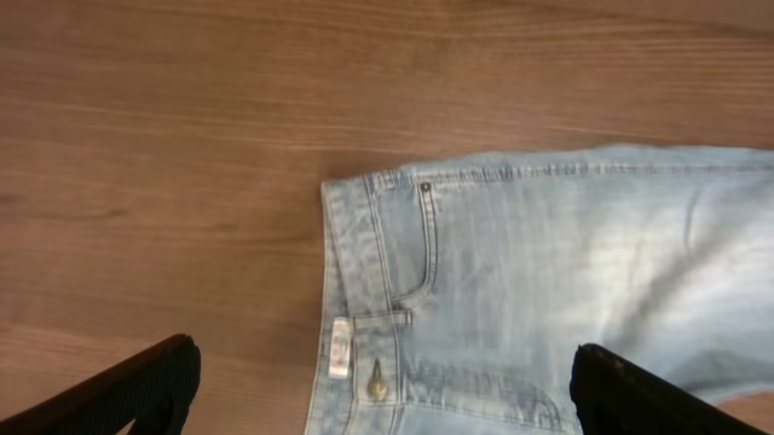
### Tell me whether the denim is left or right of the end effector.
A) right
B) left
A

### If the gripper moves 36 centimeters in the direction it points, is it still short of the denim, or not?
A) No
B) Yes
A

